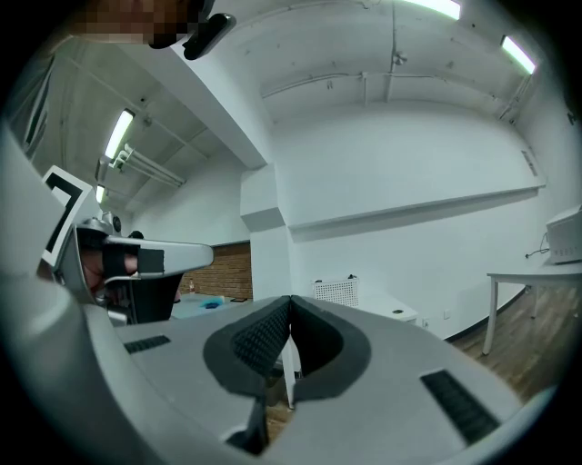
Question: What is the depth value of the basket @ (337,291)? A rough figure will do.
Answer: 87 cm.

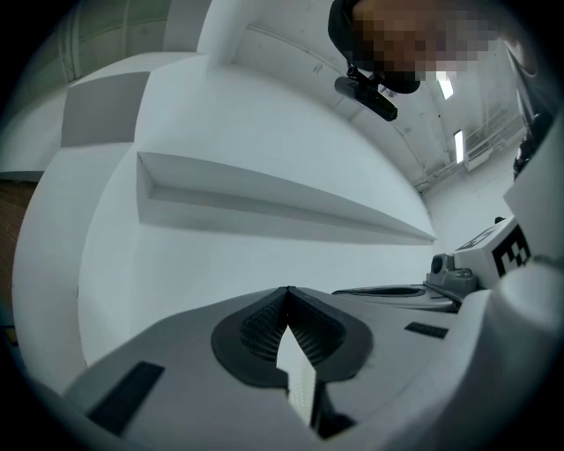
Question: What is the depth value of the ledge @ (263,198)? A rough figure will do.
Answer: 51 cm.

